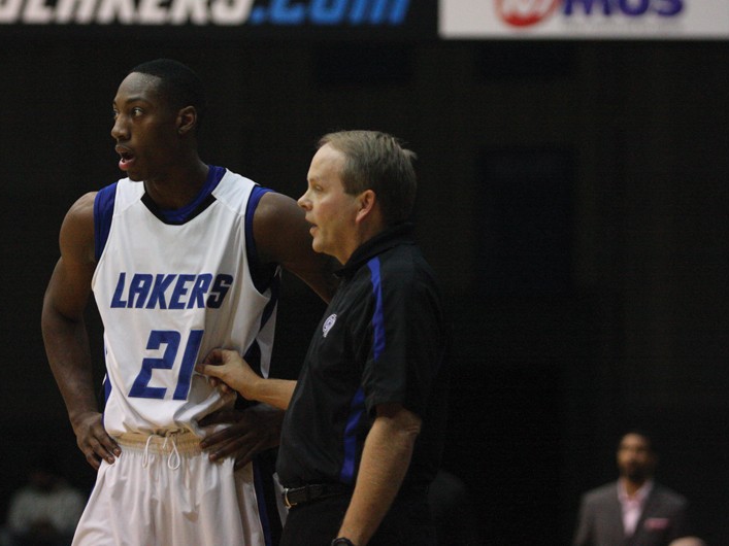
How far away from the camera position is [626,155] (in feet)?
62.2

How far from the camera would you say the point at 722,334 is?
1882cm

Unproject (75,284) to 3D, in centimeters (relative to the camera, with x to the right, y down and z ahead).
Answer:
(-72, 3, 674)

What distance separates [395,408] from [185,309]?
4.02 feet

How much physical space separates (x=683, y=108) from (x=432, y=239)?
196 cm

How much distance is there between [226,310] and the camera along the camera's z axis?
6323mm

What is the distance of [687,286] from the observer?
18.9 metres

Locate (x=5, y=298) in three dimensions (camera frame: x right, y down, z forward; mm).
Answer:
(-2520, 177, 19100)

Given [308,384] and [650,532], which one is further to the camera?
[650,532]

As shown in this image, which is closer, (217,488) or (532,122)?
(217,488)

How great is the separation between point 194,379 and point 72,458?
509 inches

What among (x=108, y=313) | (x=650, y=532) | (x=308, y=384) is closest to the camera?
(x=308, y=384)

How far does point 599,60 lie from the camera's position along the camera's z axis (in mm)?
18881

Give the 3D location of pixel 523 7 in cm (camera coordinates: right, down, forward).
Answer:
(77, -129, 1327)

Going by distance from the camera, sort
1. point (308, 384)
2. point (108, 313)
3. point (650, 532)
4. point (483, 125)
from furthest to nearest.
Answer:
point (483, 125) > point (650, 532) > point (108, 313) > point (308, 384)

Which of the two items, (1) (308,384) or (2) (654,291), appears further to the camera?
(2) (654,291)

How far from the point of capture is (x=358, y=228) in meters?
5.50

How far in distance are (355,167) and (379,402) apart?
0.59 m

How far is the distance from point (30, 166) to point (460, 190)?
302 cm

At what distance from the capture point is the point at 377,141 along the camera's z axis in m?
5.55

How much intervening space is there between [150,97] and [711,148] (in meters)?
12.9

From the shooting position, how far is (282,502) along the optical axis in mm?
6507

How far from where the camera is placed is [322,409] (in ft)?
17.5
